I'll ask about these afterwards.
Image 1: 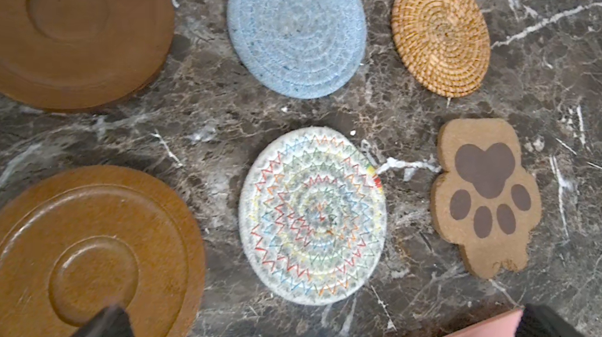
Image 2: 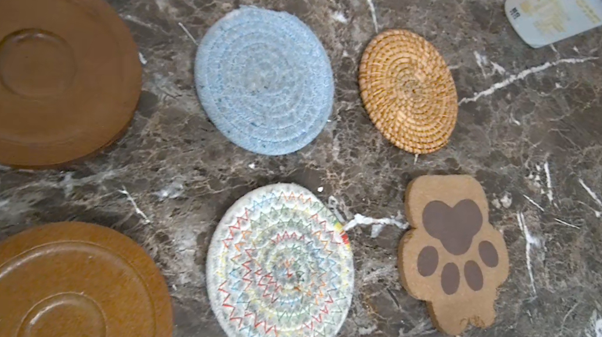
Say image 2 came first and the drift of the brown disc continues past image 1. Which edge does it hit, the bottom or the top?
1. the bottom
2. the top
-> 2
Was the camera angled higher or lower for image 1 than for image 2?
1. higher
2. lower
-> 2
